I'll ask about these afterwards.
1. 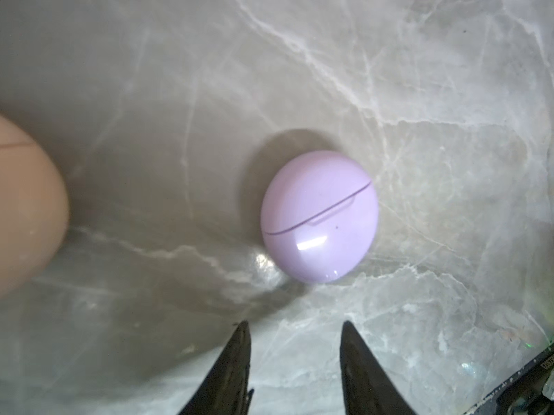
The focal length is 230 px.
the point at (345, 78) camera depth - 10 cm.
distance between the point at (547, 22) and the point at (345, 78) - 16 cm.
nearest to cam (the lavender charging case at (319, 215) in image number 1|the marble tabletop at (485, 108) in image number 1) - The lavender charging case.
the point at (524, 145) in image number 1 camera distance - 15 cm.
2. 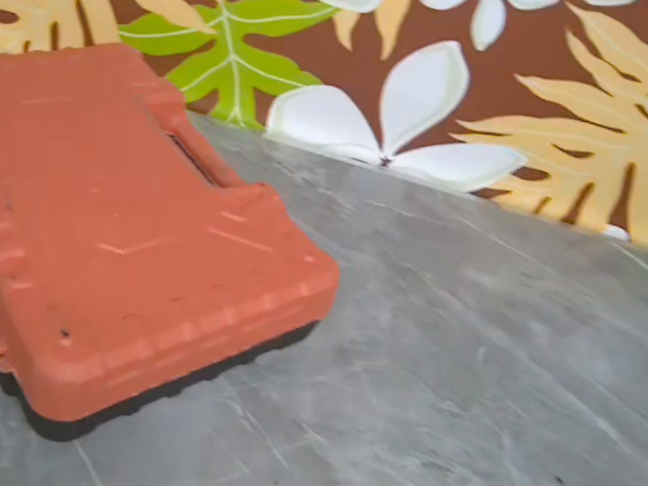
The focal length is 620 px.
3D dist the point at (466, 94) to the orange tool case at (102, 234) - 37 cm.
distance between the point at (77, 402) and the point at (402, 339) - 23 cm.
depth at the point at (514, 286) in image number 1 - 19 cm.
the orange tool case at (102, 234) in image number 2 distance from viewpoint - 32 cm.
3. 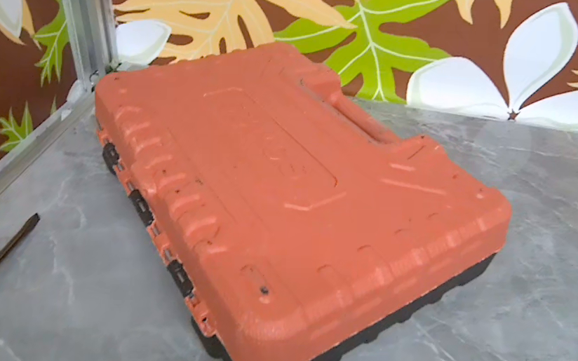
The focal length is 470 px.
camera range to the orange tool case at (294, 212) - 26 cm.
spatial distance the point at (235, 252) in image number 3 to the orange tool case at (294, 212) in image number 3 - 4 cm.
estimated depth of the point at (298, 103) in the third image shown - 36 cm.
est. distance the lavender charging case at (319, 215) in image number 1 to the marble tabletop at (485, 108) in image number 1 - 13 cm.
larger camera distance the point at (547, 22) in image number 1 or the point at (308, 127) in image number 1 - The point at (547, 22) in image number 1.
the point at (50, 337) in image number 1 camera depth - 8 cm.
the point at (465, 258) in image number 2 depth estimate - 53 cm.
